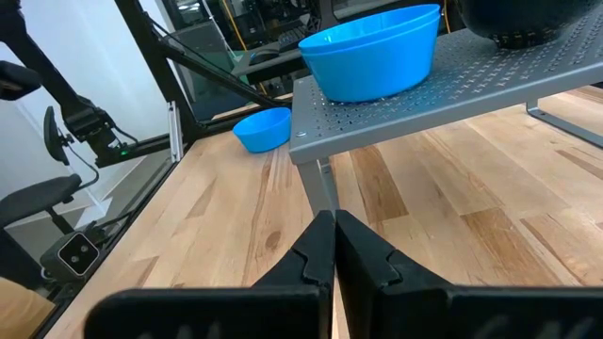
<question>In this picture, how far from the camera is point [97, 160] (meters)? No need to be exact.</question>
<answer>0.80 meters.</answer>
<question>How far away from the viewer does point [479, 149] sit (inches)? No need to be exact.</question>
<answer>15 inches.</answer>
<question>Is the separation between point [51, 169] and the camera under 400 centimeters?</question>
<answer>Yes.</answer>
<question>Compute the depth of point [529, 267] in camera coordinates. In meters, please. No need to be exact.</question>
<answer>0.24 meters.</answer>
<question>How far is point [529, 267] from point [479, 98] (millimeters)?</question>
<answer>141 millimeters.</answer>
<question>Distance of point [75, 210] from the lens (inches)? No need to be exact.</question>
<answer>88 inches.</answer>
